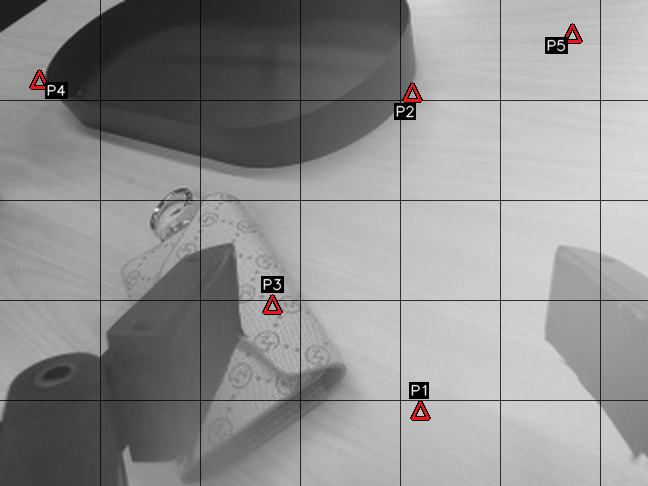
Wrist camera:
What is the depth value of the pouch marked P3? I'd estimate 163 mm.
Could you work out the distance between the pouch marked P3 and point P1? Roughly 64 mm in a straight line.
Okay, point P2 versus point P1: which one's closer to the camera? That's point P1.
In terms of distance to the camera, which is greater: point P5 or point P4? Farther: point P4
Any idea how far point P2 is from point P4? Looks like 357 mm.
